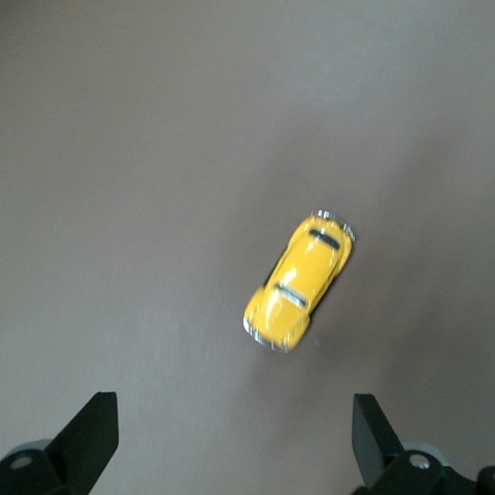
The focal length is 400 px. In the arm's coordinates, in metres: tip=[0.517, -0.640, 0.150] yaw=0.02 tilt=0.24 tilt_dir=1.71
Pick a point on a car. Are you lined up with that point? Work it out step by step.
Car: pixel (298, 281)
Where the gripper would land: (255, 358)
Error right in the image ≈ 0.033 m
Error up in the image ≈ 0.058 m
Image right, in the arm's axes = (cos(yaw), sin(yaw)) = (cos(0.02), sin(0.02)) = (1.000, 0.020)
Image up, in the arm's axes = (-sin(yaw), cos(yaw)) = (-0.020, 1.000)
Move = error right × image right + error up × image up = 0.033 × (1.000, 0.020) + 0.058 × (-0.020, 1.000) = (0.032, 0.059) m
Goal = tip + move = (0.517, -0.640) + (0.032, 0.059) = (0.549, -0.581) m
Length of the move = √(0.032² + 0.059²) = 0.067 m
Lined up (within 0.02 m)? 0.067 ≥ 0.02, so no
